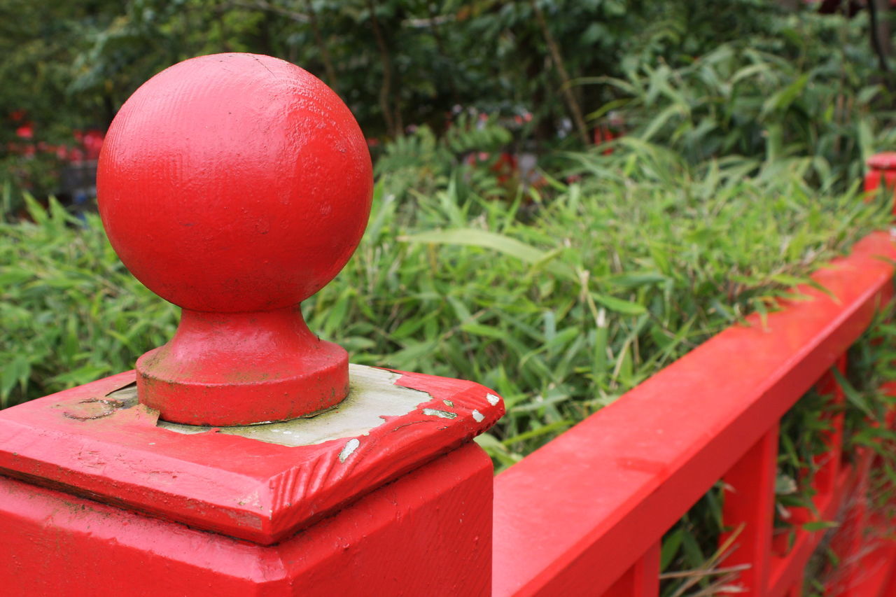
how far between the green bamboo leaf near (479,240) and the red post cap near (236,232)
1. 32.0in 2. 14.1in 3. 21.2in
1. 32.0in
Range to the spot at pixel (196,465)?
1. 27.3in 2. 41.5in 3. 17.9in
3. 17.9in
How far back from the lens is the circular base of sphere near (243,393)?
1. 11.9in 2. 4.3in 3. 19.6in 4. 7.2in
3. 19.6in
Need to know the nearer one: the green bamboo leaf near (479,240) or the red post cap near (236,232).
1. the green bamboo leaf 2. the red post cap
2. the red post cap
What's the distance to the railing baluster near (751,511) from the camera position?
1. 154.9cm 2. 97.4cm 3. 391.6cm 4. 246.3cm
2. 97.4cm
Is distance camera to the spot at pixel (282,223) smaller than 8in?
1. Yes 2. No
2. No
